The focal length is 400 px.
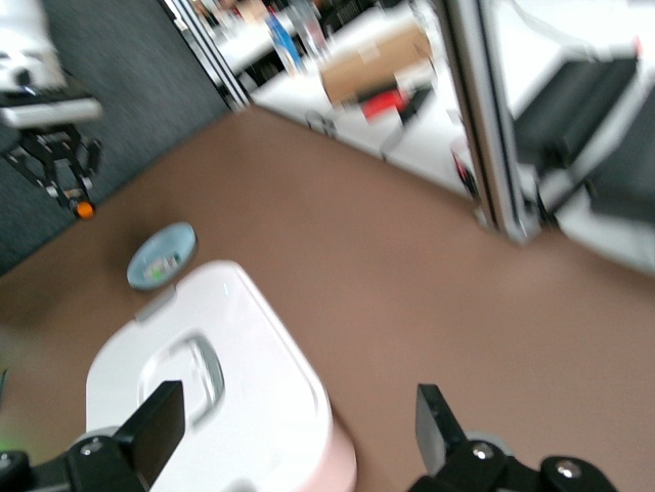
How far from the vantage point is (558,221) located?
0.54m

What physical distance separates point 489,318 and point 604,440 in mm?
165

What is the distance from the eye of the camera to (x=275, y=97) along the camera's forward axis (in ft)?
4.48

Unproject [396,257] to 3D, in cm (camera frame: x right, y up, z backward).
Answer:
(10.4, -1.5, -62.1)

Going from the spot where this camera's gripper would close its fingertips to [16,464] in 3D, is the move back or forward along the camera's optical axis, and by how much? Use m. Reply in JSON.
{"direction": "back", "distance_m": 0.065}

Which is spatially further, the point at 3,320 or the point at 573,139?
the point at 3,320

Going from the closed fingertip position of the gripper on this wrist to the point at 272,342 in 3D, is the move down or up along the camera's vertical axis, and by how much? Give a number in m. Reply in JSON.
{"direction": "down", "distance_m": 0.037}

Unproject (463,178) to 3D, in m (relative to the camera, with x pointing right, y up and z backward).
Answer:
(0.224, 0.116, -0.665)

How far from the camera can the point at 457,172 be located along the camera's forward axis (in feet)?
2.27

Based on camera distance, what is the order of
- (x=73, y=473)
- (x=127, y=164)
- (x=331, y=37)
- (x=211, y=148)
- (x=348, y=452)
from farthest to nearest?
1. (x=331, y=37)
2. (x=127, y=164)
3. (x=211, y=148)
4. (x=348, y=452)
5. (x=73, y=473)

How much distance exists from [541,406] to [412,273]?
24.3 centimetres

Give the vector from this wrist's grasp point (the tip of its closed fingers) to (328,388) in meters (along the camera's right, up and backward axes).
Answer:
(0.008, -0.124, -0.352)

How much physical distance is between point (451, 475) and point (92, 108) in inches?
27.17

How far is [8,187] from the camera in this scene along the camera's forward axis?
51.27 inches

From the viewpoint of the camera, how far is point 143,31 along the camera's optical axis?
131.4 centimetres

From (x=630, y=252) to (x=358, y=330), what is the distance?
0.35 meters

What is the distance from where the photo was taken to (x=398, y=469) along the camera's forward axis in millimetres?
415

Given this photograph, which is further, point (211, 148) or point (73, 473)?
point (211, 148)

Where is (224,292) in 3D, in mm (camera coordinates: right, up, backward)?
(-131, -55, -491)

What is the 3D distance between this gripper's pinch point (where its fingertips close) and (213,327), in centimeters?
32.0

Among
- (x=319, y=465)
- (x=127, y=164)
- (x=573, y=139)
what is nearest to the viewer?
(x=319, y=465)

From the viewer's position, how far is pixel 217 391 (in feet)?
1.29

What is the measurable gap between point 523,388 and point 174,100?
4.752 ft

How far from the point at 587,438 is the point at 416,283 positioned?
0.27 meters

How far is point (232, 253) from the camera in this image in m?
0.83

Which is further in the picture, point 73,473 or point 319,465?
point 319,465

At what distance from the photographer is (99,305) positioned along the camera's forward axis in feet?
3.02
